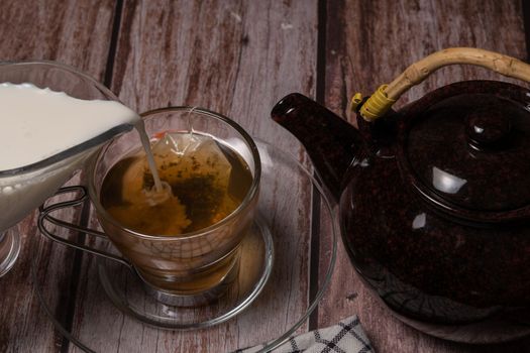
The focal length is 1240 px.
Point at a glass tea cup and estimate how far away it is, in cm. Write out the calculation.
Pixel: (184, 250)
Opposite edges: (178, 107), (184, 303)
Size in pixels = √((184 - 178)² + (303 - 107)²) = 196 px
Actual size ≈ 10.1 cm
Distance = focal length × actual size / size in pixels = 1240 × 10.1 / 196 = 63.9 cm
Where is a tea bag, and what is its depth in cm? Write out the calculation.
Pixel: (184, 182)
Opposite edges: (124, 178), (228, 186)
Size in pixels = √((228 - 124)² + (186 - 178)²) = 104 px
Actual size ≈ 5.5 cm
Distance = focal length × actual size / size in pixels = 1240 × 5.5 / 104 = 65.6 cm
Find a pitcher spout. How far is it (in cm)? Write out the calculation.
Pixel: (321, 137)
Opposite edges: (288, 95), (346, 181)
Size in pixels = √((346 - 288)² + (181 - 95)²) = 104 px
Actual size ≈ 5.3 cm
Distance = focal length × actual size / size in pixels = 1240 × 5.3 / 104 = 63.2 cm
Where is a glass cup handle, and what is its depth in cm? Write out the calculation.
Pixel: (71, 226)
Opposite edges: (44, 203), (131, 267)
Size in pixels = √((131 - 44)² + (267 - 203)²) = 108 px
Actual size ≈ 5.6 cm
Distance = focal length × actual size / size in pixels = 1240 × 5.6 / 108 = 64.3 cm
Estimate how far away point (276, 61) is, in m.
0.786
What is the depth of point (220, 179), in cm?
65.6
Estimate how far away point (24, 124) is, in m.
0.631
